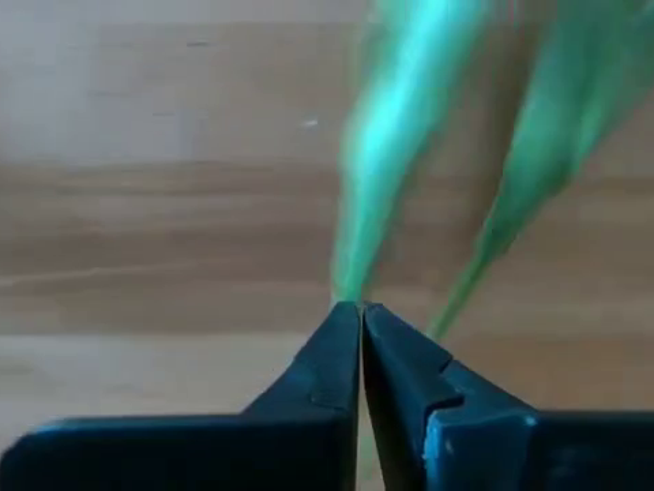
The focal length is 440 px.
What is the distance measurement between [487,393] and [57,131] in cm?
12.4

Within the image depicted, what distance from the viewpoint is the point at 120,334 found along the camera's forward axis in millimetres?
142

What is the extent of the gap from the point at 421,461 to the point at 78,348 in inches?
4.89

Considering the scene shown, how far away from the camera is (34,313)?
13.9 centimetres

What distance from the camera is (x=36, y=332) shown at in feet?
0.47

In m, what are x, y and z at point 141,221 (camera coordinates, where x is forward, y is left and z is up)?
(0.130, 0.055, 0.007)

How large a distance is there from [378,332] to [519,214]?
69 mm

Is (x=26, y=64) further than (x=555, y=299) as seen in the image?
No

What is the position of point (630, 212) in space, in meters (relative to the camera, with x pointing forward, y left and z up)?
(0.131, -0.090, 0.010)

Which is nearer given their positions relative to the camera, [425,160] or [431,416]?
[431,416]

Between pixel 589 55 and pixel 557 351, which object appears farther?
pixel 557 351

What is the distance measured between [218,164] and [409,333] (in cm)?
7.2

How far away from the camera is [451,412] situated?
5.8 centimetres

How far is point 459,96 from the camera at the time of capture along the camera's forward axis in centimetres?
11.9

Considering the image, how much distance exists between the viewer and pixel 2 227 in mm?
130

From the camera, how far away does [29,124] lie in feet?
0.39

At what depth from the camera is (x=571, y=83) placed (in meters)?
0.12

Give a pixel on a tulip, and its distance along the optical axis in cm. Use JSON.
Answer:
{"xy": [393, 150], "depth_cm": 12.3}
